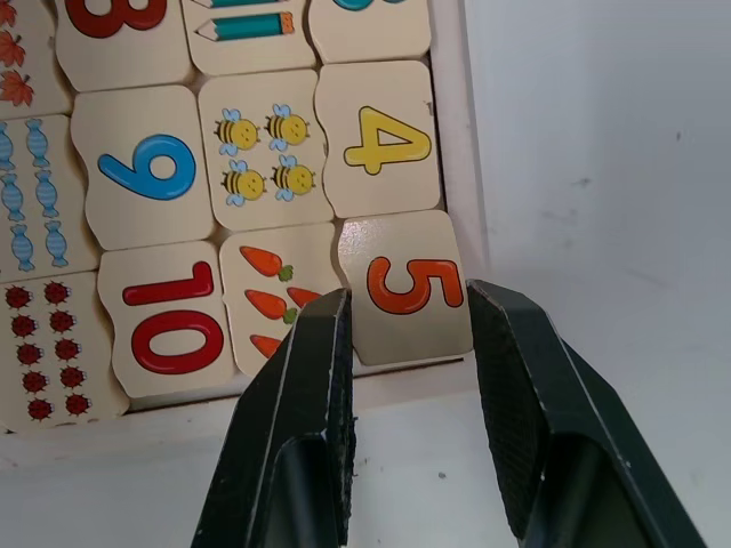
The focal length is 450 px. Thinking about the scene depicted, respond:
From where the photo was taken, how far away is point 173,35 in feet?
0.328

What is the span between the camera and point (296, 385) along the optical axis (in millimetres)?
67

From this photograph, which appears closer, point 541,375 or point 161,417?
point 541,375

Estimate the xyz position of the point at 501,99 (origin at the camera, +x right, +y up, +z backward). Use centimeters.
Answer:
(3.7, 4.4, -11.3)

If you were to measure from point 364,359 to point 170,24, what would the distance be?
0.298 feet

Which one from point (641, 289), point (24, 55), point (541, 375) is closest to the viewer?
point (541, 375)

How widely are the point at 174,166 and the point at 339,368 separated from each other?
0.215 ft

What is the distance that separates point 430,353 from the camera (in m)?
0.112

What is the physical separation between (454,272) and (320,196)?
0.038 meters

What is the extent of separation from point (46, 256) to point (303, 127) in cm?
6.9

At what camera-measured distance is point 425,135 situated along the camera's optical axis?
0.356ft

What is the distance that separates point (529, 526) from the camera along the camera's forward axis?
6.6 cm

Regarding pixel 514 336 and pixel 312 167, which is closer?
pixel 514 336

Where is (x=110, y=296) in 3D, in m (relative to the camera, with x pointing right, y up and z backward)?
(-0.061, -0.007, -0.106)

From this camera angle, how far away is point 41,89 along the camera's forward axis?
99 millimetres

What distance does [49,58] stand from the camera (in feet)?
0.324

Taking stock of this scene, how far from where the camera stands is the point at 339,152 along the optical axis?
10.7cm

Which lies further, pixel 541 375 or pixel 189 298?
pixel 189 298

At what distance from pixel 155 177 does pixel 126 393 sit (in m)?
0.055

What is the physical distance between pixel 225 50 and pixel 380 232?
0.056 m

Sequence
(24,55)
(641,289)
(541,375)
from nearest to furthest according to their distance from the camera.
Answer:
1. (541,375)
2. (24,55)
3. (641,289)

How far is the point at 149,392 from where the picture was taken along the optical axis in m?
0.111

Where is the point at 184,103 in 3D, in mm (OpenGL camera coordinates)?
(-41, 38, -102)
